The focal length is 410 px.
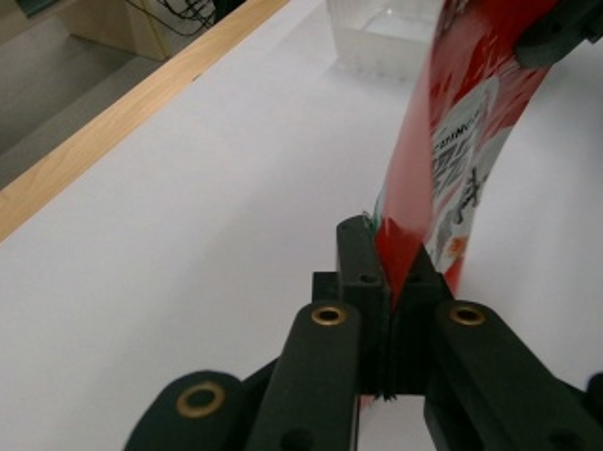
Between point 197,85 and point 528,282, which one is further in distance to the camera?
point 197,85

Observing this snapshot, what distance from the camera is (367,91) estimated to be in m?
0.425

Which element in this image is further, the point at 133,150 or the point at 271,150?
the point at 133,150

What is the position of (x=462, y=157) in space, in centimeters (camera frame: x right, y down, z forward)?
(4.8, -2.0, 12.0)

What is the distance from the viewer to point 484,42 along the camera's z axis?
0.089 metres

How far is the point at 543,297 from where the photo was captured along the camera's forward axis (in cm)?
26.5

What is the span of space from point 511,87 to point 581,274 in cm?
21.1

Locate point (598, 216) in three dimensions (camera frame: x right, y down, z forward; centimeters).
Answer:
(22.6, -0.7, 29.6)

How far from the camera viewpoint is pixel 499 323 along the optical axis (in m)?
0.069

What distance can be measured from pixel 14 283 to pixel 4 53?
6.498 ft

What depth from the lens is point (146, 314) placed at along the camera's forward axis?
30.5cm

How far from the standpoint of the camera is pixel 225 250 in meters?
0.329

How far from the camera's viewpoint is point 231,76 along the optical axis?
0.470 meters

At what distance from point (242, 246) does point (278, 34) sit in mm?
314

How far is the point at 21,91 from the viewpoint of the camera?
1.647 metres

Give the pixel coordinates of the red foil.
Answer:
(420,178)

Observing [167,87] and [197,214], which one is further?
[167,87]
